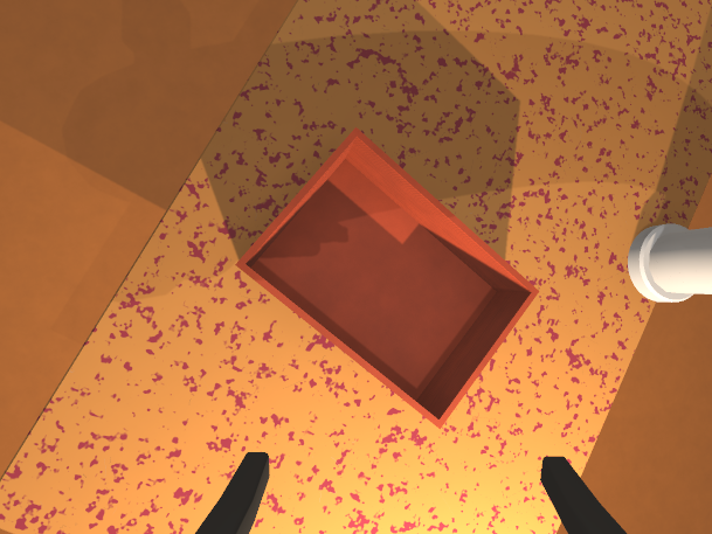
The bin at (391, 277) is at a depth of 0.456m.
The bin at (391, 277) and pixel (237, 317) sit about 0.154m from each other.
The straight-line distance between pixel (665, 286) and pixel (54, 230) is 1.399m.
